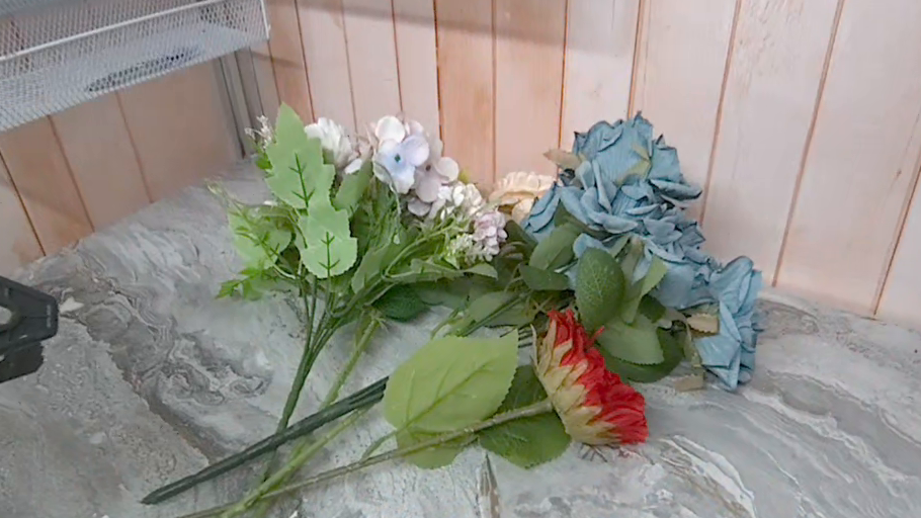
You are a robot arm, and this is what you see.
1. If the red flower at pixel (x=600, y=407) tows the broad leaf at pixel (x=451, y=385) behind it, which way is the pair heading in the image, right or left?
right
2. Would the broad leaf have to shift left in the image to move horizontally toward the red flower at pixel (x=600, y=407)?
no
